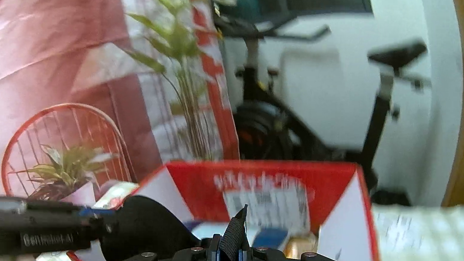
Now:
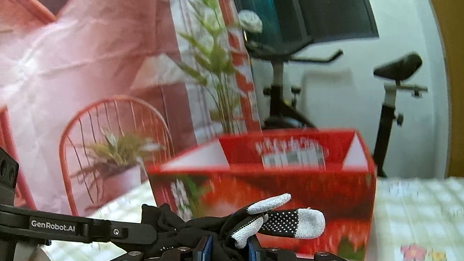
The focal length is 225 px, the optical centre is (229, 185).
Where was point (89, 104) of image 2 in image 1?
[26, 120]
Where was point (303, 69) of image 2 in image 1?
[283, 47]
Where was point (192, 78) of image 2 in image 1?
[146, 67]
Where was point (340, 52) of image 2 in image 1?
[327, 28]
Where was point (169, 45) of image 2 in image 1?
[117, 31]
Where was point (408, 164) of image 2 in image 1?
[398, 157]
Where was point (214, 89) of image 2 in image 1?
[174, 77]
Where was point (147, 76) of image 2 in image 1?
[90, 73]
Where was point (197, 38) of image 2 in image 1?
[153, 18]
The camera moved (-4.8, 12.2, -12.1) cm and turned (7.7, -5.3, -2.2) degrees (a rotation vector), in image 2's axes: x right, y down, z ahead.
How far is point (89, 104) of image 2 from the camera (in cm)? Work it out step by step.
Same point in image 1: (26, 120)
Lens distortion: too large to triangulate
Depth by eye ≈ 56.9 cm
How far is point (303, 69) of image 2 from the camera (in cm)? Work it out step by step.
Same point in image 1: (283, 47)
Lens distortion: too large to triangulate
Depth by eye ≈ 119.9 cm
